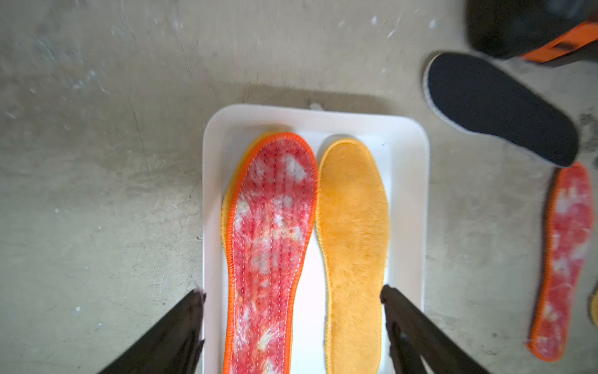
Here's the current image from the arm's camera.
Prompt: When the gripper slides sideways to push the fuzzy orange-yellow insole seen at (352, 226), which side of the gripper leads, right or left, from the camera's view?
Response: Right.

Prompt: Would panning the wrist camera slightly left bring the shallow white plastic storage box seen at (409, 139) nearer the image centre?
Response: No.

